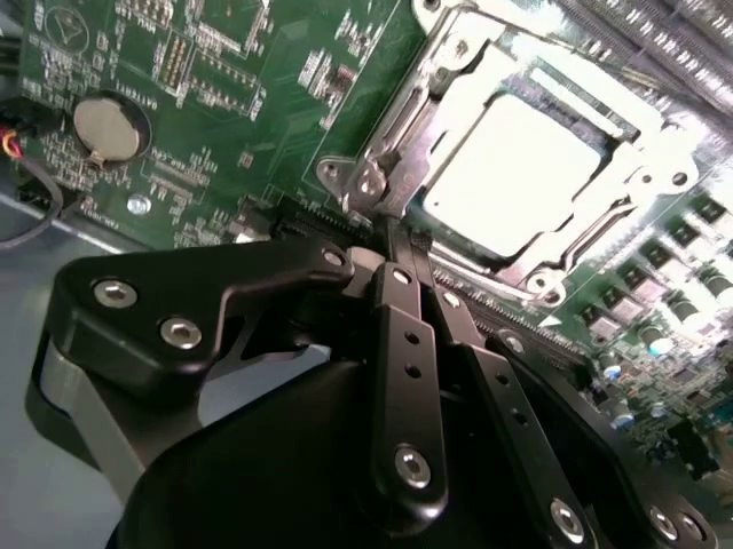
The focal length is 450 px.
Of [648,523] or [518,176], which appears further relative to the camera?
[518,176]

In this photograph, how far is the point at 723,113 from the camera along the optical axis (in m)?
0.127

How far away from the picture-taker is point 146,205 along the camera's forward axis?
0.157 m

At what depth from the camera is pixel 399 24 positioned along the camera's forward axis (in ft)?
0.398

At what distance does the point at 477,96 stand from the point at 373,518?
4.22 inches

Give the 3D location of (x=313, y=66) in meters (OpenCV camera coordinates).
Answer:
(-0.015, -0.059, 0.129)

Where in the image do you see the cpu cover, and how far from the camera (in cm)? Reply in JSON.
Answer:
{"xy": [403, 137], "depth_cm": 13.3}

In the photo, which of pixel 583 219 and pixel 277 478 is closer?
pixel 277 478

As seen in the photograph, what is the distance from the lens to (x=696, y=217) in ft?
0.479

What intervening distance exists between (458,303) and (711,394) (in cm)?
14.7

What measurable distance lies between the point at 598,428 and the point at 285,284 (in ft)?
0.237

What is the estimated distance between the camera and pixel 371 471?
2.39 inches

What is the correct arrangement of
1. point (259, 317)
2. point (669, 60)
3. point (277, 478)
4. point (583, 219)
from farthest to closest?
1. point (583, 219)
2. point (669, 60)
3. point (259, 317)
4. point (277, 478)

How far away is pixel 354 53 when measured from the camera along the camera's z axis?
126mm

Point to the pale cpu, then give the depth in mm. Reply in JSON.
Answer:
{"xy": [515, 172], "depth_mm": 135}

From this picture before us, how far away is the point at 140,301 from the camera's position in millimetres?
74

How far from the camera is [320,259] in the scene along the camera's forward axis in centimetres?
10.8

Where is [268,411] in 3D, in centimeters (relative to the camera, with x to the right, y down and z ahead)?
(-1.5, 2.2, 7.1)

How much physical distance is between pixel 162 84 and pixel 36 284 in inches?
2.85
